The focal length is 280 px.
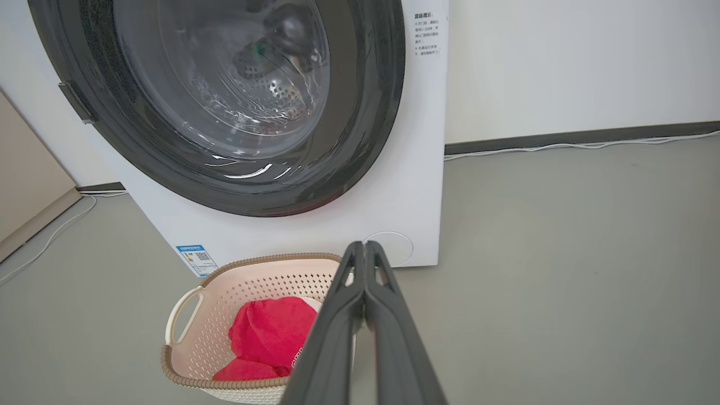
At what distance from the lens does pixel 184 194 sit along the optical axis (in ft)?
1.723

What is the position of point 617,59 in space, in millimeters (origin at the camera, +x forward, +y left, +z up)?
(889, -867, 557)

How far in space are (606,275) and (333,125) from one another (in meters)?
0.659

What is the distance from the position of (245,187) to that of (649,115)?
1446 millimetres

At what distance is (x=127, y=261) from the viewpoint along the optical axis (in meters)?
0.879

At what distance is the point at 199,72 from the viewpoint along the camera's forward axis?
448 mm

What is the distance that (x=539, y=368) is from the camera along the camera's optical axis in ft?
1.562

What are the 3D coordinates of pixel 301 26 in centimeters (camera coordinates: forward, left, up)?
(39.2, 8.4, 28.5)

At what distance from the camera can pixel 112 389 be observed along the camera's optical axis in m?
0.562

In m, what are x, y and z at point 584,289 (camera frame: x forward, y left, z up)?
(0.579, -0.476, -0.138)

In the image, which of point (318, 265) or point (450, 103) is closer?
point (318, 265)

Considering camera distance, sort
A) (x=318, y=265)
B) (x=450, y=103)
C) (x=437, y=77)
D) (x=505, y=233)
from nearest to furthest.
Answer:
(x=437, y=77)
(x=318, y=265)
(x=505, y=233)
(x=450, y=103)

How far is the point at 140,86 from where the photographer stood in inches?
17.21

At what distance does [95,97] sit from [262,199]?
29.7cm

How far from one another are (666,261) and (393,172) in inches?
25.65

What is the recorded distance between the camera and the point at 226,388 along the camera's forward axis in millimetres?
384

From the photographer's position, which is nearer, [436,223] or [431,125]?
[431,125]

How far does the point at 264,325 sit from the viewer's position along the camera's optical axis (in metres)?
0.536

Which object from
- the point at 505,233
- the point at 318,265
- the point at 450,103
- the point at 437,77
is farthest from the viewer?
the point at 450,103

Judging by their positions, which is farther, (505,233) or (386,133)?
(505,233)

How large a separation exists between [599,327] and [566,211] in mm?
356

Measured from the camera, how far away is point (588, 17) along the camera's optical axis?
0.811 meters

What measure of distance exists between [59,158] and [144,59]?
1.349 metres
